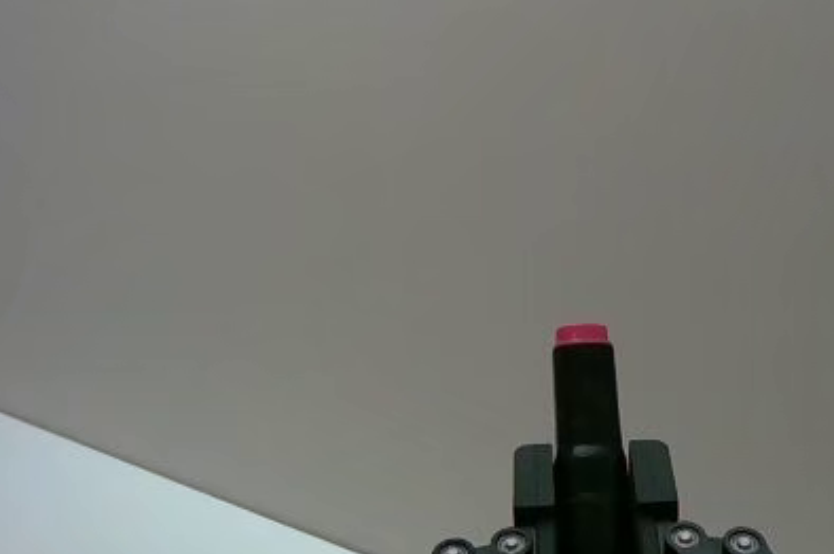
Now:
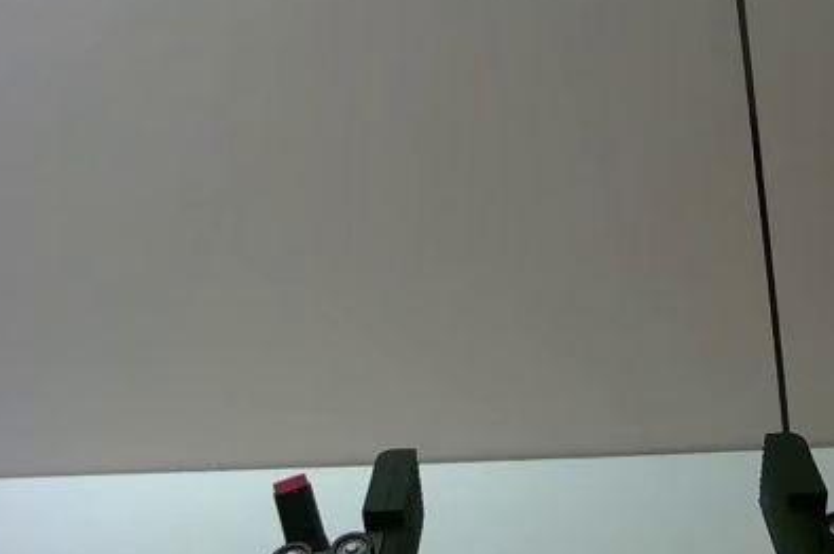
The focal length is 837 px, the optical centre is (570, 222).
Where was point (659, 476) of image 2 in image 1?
out of view
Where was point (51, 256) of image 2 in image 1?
[297, 259]
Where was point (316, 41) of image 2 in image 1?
[708, 99]
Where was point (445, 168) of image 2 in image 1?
[827, 312]
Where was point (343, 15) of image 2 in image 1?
[758, 76]
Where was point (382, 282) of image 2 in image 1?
[680, 425]
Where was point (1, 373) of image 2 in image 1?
[203, 364]
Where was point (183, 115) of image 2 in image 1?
[502, 143]
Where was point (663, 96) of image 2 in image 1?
out of view
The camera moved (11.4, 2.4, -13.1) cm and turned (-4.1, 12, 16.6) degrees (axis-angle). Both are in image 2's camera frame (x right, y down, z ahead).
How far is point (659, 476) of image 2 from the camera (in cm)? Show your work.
Same point in image 1: out of view, so can't triangulate
Estimated depth ~ 53.8 cm
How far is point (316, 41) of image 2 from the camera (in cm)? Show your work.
Same point in image 1: (708, 99)
Lens distortion: small
With the camera's turn undone = (708, 99) rotated by (4.1, -12, -16.6) degrees = (485, 30)
Parallax in x = 485 - 316 = 169 px
Pixels from centre = 485 - 570 = -85 px
Depth = (focal length * move right - pixels from centre * move ahead) / parallax = (837 * 11.4 - (-85) * (-13.1)) / 169 = (9541.8 - 1113.5) / 169 = 8428.3 / 169 = 49.9 cm
